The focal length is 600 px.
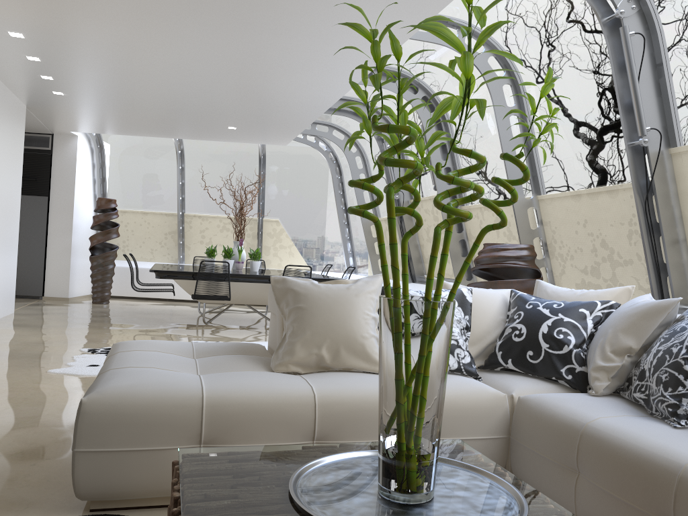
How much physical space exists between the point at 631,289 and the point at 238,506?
8.58 feet

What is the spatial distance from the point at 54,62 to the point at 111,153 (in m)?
5.33

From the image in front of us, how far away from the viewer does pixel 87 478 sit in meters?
2.22

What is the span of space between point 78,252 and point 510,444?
979 centimetres

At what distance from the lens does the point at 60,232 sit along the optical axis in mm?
10421

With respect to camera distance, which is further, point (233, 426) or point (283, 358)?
point (283, 358)

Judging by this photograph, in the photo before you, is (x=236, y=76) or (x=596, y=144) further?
(x=236, y=76)

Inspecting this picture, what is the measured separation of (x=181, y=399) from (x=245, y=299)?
19.2ft

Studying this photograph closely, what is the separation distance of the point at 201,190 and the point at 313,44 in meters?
6.85

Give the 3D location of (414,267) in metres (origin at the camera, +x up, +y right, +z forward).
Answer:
(-0.13, 1.01, 8.61)

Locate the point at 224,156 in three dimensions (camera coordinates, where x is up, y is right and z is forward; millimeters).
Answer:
(1949, -2296, 11406)

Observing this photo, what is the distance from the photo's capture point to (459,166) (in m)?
7.11

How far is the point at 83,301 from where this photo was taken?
34.6 ft

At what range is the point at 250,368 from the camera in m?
2.89

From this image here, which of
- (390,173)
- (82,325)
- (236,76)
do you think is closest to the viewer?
(236,76)

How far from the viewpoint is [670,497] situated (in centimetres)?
186

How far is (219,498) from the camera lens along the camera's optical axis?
4.83 feet

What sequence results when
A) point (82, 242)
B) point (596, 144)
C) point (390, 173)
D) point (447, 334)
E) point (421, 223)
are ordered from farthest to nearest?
point (82, 242) → point (390, 173) → point (596, 144) → point (421, 223) → point (447, 334)

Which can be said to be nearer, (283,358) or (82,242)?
(283,358)

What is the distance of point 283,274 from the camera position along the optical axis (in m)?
7.25

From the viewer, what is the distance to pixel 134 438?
7.42ft

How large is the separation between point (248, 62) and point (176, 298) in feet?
21.8

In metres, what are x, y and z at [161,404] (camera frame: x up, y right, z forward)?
(-0.57, -0.71, 2.31)
